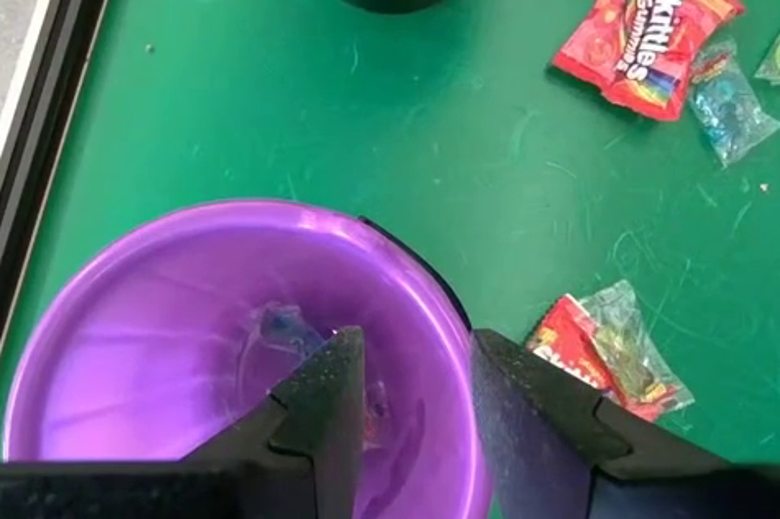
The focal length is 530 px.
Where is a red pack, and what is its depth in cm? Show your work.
Pixel: (659, 12)
Endpoints: (594, 1), (691, 60)
Span in the image = √((691 - 594)² + (60 - 1)²) = 114 px
Real span ≈ 6.6 cm
Distance from the camera = focal length × real span / span in the image = 530 × 6.6 / 114 = 30.7 cm
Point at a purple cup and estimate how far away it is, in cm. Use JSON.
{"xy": [133, 383], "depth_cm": 23.8}
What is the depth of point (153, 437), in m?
0.251
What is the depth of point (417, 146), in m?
0.321
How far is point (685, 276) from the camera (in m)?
0.309
